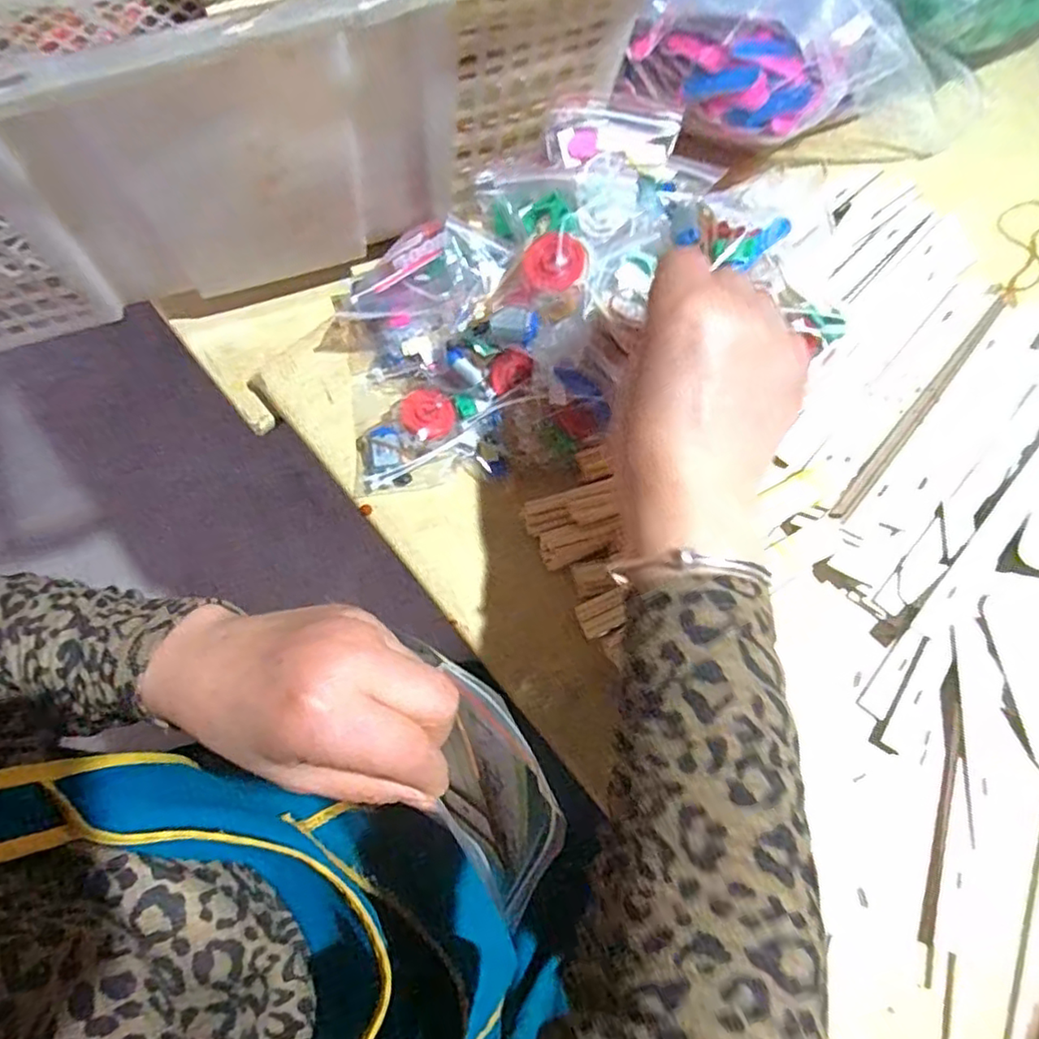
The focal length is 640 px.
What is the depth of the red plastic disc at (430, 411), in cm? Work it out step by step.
Edges: (397, 414), (456, 414)
Physical size ≈ 3.7 cm
Size in pixels = 456 - 397 = 59 px
Distance from the camera = focal length · physical size / size in pixels = 640 · 3.7 / 59 = 40.1 cm
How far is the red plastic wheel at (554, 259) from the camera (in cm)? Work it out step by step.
Edges: (520, 262), (588, 262)
Physical size ≈ 3.8 cm
Size in pixels = 588 - 520 = 68 px
Distance from the camera = focal length · physical size / size in pixels = 640 · 3.8 / 68 = 35.8 cm
